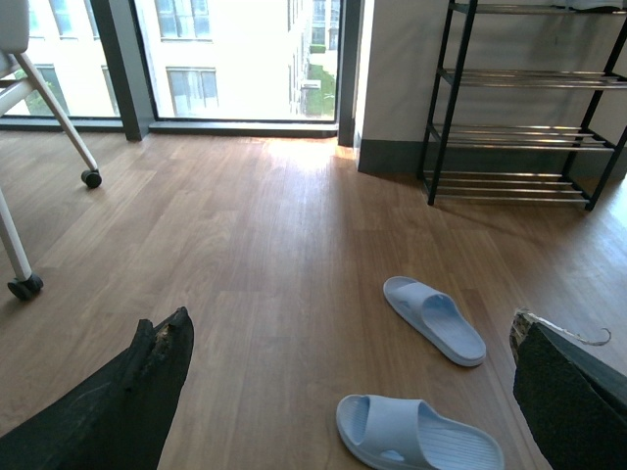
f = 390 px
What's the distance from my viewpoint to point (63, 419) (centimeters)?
6.2 cm, roughly.
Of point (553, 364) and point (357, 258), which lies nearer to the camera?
point (553, 364)
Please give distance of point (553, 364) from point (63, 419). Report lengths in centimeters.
Roughly 9.4 cm in a straight line.
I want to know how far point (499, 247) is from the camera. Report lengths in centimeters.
Point (499, 247) sits about 99.8 cm away.
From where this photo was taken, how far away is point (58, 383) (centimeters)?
64.0 cm or so.
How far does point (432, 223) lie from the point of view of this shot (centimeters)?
Its depth is about 108.8 cm.
